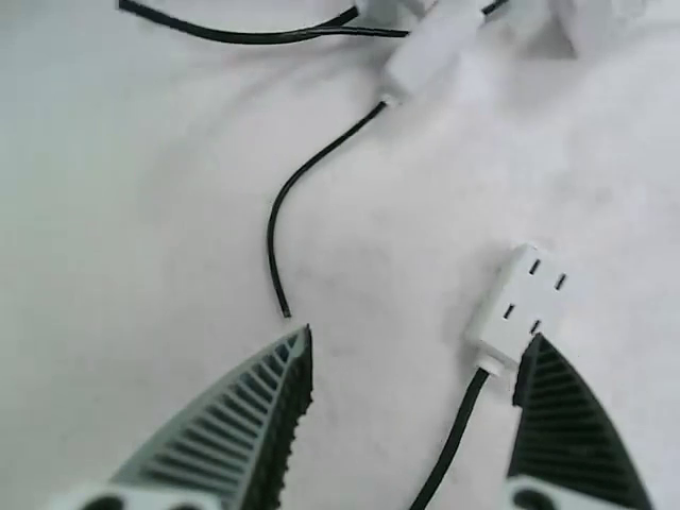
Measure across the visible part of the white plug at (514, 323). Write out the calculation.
Actual size ≈ 5.3 cm
Edge pixels: (487, 369), (553, 260)
Size in pixels = √((553 - 487)² + (369 - 260)²) = 127 px
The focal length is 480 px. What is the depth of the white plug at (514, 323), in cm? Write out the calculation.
Distance from the camera = focal length · actual size / size in pixels = 480 · 5.3 / 127 = 20.0 cm
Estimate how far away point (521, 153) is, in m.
0.210
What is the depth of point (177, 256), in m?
0.222
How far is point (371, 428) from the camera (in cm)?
20.3
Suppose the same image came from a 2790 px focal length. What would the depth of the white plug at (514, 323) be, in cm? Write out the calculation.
Distance from the camera = focal length · actual size / size in pixels = 2790 · 5.3 / 127 = 116.4 cm
